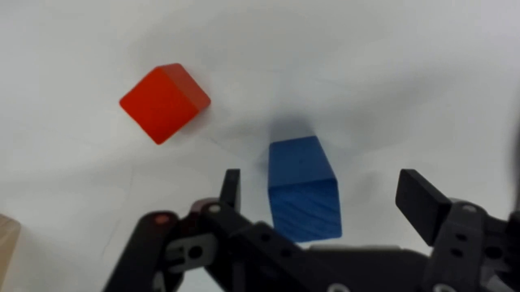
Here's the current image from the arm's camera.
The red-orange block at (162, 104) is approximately 39 millimeters in width.
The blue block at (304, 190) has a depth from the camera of 123 millimeters.
